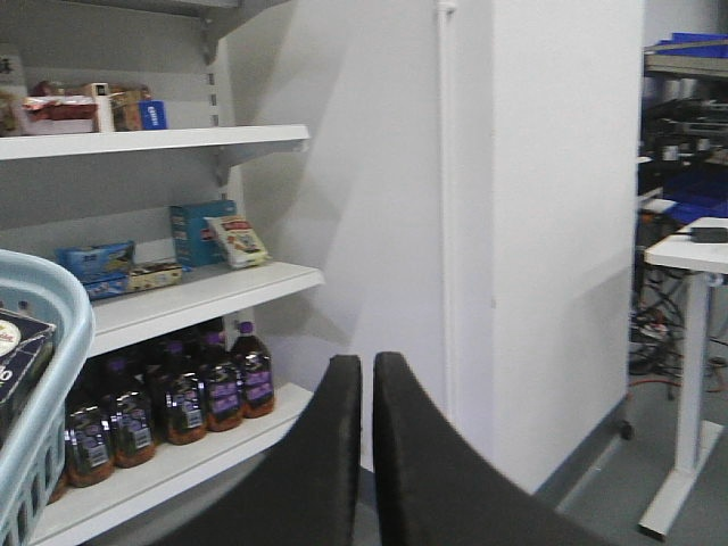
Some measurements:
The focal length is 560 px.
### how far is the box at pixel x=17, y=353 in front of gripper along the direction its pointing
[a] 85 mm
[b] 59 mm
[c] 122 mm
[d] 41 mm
[c]

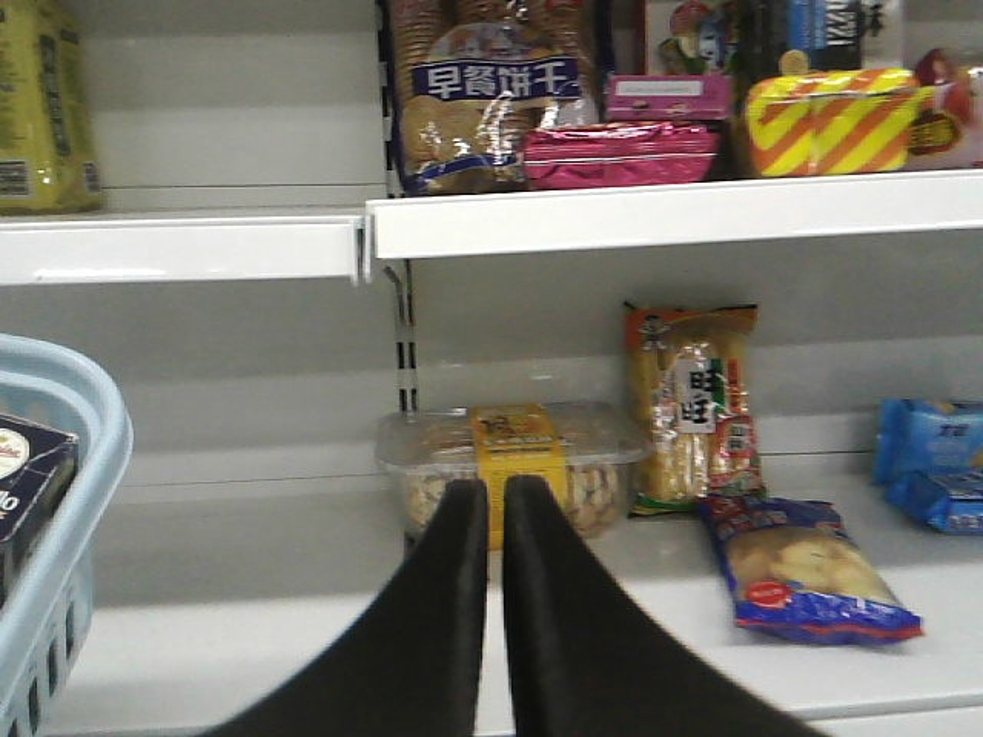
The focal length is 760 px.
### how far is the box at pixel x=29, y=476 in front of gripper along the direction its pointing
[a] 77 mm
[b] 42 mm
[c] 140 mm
[c]

